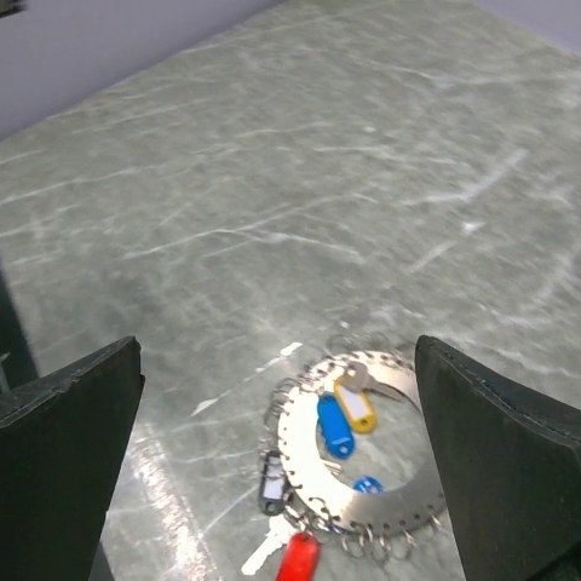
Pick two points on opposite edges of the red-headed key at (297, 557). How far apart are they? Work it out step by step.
Physical size ≈ 2.2 cm
Endpoints: (285, 554), (316, 564)
Size in pixels = sqrt((316 - 285)^2 + (564 - 554)^2) = 33 px
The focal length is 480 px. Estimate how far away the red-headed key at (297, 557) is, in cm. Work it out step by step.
Distance = focal length * physical size / size in pixels = 480 * 2.2 / 33 = 32.0 cm
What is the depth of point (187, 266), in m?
0.484
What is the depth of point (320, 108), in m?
0.589
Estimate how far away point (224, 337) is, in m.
0.434
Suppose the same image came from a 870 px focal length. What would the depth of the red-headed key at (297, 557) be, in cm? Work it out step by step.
Distance = focal length * physical size / size in pixels = 870 * 2.2 / 33 = 58.0 cm
